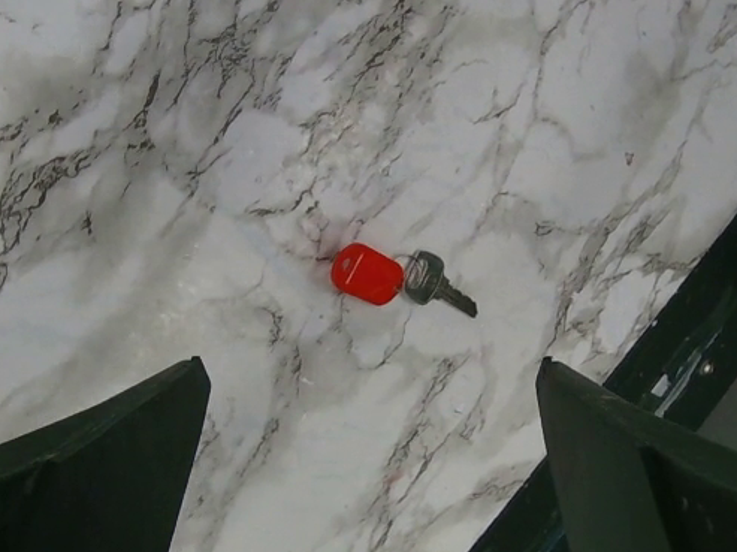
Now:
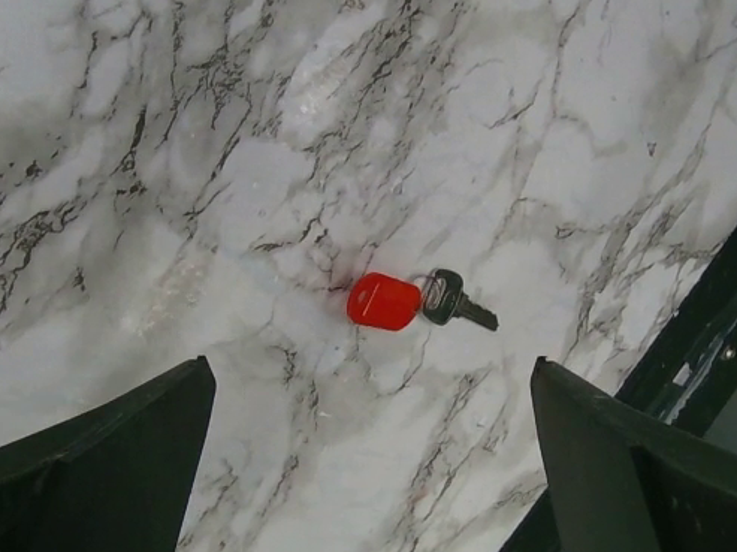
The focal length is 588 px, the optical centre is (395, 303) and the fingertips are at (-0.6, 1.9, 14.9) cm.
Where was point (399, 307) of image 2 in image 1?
[382, 282]
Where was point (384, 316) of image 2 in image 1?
[367, 288]
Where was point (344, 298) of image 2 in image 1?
[329, 266]
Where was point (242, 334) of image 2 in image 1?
[233, 293]
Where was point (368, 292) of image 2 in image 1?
[352, 261]
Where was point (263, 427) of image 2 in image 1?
[247, 386]
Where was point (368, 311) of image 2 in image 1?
[351, 281]
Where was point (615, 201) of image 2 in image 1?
[593, 204]
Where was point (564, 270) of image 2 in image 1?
[543, 266]
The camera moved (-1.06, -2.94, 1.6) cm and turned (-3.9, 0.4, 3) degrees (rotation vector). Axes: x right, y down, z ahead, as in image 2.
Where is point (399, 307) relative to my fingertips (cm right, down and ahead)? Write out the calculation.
Match in image 1: (382, 282)
Lens distortion: small
Without the rotation = (382, 282) rotated by (3.9, -0.4, -3) degrees = (376, 243)
Shift in y = 243 - 307 = -64 px
Pixels from centre = 243 - 303 = -60 px
Depth = (focal length * move down - pixels from centre * move ahead) / shift = (588 * (-2.94) - (-60) * 1.6) / (-64) = (-1728.72 - (-96)) / (-64) = -1632.72 / (-64) = 25.5 cm
Right of the camera = (x - centre x) * depth / focal length = (399 - 395) * 25.5 / 588 = 0.2 cm
Down from the camera = (y - centre y) * depth / focal length = (307 - 303) * 25.5 / 588 = 0.2 cm
Offset = (right, down, depth) - fingertips = (0.2, 0.2, 25.5) - (-0.6, 1.9, 14.9) = (0.8, -1.7, 10.6) cm
Between the fingers? no
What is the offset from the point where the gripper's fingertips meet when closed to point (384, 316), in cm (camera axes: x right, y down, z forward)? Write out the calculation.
Match in image 1: (367, 288)
Lens distortion: small
Without the rotation = (367, 288) rotated by (3.9, -0.4, -3) degrees = (361, 249)
Shift in y = 249 - 316 = -67 px
Pixels from centre = 249 - 303 = -54 px
Depth = (focal length * move down - pixels from centre * move ahead) / shift = (588 * (-2.94) - (-54) * 1.6) / (-67) = (-1728.72 - (-86.4)) / (-67) = -1642.32 / (-67) = 24.5 cm
Right of the camera = (x - centre x) * depth / focal length = (384 - 395) * 24.5 / 588 = -0.5 cm
Down from the camera = (y - centre y) * depth / focal length = (316 - 303) * 24.5 / 588 = 0.5 cm
Offset = (right, down, depth) - fingertips = (-0.5, 0.5, 24.5) - (-0.6, 1.9, 14.9) = (0.1, -1.4, 9.6) cm
Between the fingers? no
